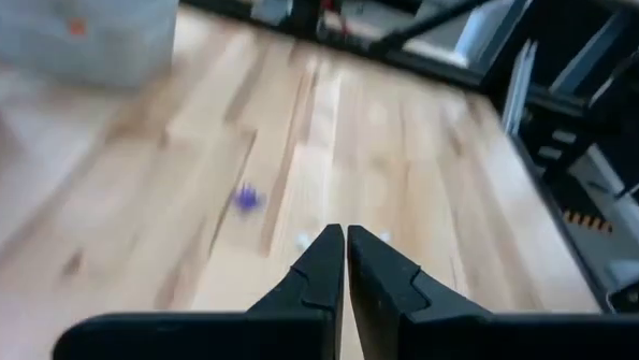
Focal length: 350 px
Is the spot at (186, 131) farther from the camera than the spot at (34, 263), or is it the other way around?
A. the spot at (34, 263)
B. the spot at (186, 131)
B. the spot at (186, 131)
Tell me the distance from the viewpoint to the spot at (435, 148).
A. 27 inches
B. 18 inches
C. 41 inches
B. 18 inches
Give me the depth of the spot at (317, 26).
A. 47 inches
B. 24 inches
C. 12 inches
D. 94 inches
B. 24 inches
